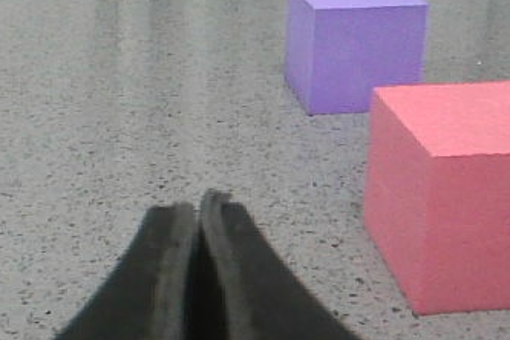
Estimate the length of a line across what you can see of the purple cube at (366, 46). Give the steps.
Physical size ≈ 7.7 cm
Edge pixels: (287, 46), (423, 46)
Apparent size = 423 - 287 = 136 px
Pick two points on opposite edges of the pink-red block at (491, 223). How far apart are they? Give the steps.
Physical size ≈ 8.1 cm
Edge pixels: (485, 83), (495, 308)
Apparent size = sqrt((495 - 485)^2 + (308 - 83)^2) = 225 px
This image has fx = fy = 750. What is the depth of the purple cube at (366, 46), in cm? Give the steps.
Distance = focal length * physical size / apparent size = 750 * 7.7 / 136 = 42.5 cm
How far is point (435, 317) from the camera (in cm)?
25.0
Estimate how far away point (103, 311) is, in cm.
8.4
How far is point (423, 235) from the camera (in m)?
0.242
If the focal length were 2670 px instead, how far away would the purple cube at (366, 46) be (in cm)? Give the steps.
Distance = focal length * physical size / apparent size = 2670 * 7.7 / 136 = 151.2 cm
